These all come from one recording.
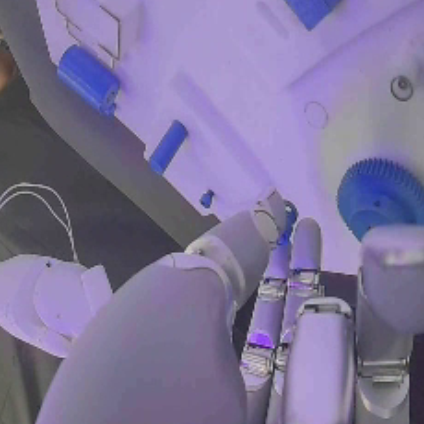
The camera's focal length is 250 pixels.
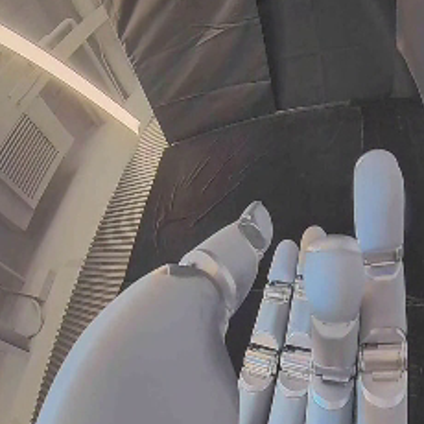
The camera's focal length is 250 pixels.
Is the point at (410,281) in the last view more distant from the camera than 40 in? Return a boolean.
False
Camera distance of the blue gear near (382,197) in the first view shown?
About 4.6 in.
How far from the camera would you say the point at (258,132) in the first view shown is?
About 7.2 in.
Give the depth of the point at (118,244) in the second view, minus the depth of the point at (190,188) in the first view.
40.8 in.
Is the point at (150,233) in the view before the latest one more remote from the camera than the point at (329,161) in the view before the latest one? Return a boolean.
True
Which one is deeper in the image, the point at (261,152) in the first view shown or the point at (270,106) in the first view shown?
The point at (261,152) in the first view shown.
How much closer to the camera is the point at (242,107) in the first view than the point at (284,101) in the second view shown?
40.0 in.
